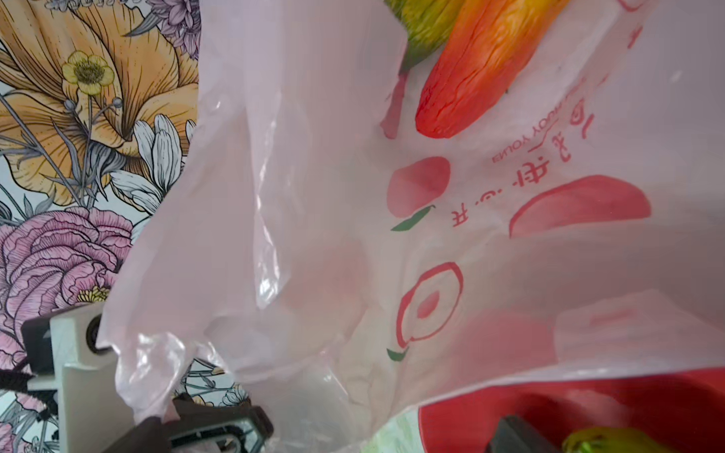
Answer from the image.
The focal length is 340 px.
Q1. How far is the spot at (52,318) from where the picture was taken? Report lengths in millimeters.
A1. ~160mm.

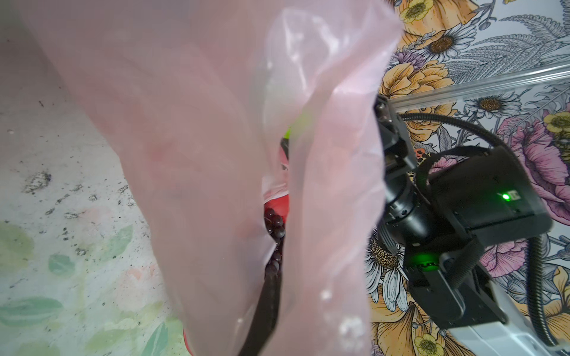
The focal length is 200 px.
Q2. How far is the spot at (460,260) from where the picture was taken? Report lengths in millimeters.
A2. ~184mm.

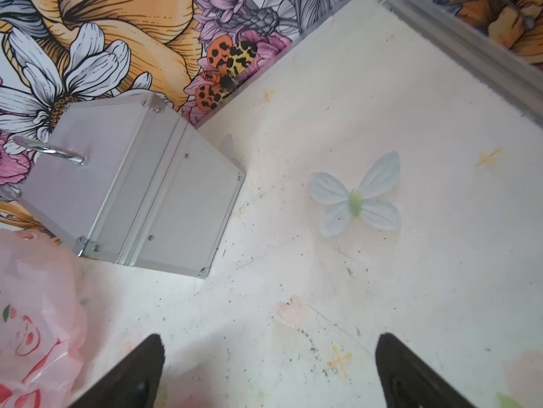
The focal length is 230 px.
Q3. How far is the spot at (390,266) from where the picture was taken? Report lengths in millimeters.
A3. ~226mm.

